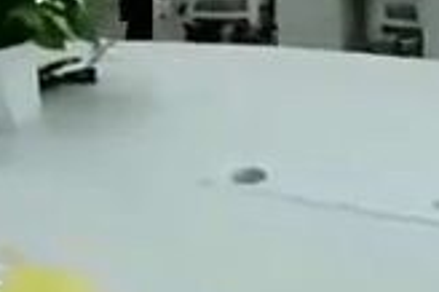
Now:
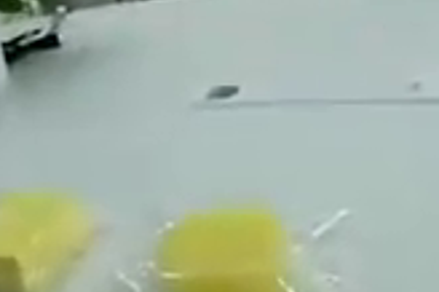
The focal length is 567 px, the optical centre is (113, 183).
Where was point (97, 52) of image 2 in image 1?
[132, 98]
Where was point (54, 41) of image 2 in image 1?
[91, 76]
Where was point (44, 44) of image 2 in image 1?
[80, 77]
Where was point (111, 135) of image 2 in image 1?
[132, 204]
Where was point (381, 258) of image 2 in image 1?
out of view
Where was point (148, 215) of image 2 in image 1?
out of view
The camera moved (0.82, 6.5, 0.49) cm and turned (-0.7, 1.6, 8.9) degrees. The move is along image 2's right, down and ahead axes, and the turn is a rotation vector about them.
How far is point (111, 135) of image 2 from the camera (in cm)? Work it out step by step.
Same point in image 1: (132, 204)
Lens distortion: small
Without the rotation = (132, 204) rotated by (0.7, -1.6, -8.9) degrees = (119, 195)
Disparity in y = 195 - 135 = 60 px
Pixels from centre = 195 - 183 = 12 px
Depth = (focal length * move down - pixels from centre * move ahead) / disparity = (567 * 6.5 - 12 * 0.49) / 60 = (3685.5 - 5.88) / 60 = 3679.62 / 60 = 61.3 cm
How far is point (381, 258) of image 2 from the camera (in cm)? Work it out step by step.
Same point in image 1: out of view, so can't triangulate
Depth ≈ 32.1 cm
